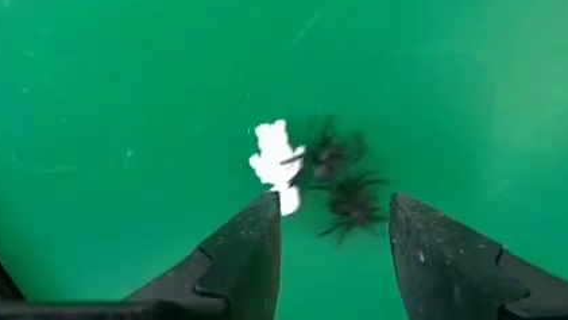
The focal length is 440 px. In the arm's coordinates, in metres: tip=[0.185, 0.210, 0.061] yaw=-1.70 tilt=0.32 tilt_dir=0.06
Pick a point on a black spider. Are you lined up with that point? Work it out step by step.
Black spider: at (354, 207)
Where the gripper would land: (332, 177)
Gap right in the picture ≈ 0.009 m
Gap up in the picture ≈ -0.013 m
Picture right, in the arm's axes = (cos(yaw), sin(yaw)) = (cos(-1.70), sin(-1.70)) = (-0.129, -0.992)
Picture up, in the arm's axes = (-sin(yaw), cos(yaw)) = (0.992, -0.129)
Move = gap right × picture right + gap up × picture up = 0.009 × (-0.129, -0.992) + (-0.013) × (0.992, -0.129) = (-0.014, -0.007) m
Goal = tip + move = (0.185, 0.210) + (-0.014, -0.007) = (0.171, 0.203) m
Distance to move = √((-0.014)² + (-0.007)²) = 0.016 m
Lined up (within 0.02 m)? 0.016 < 0.02, so yes
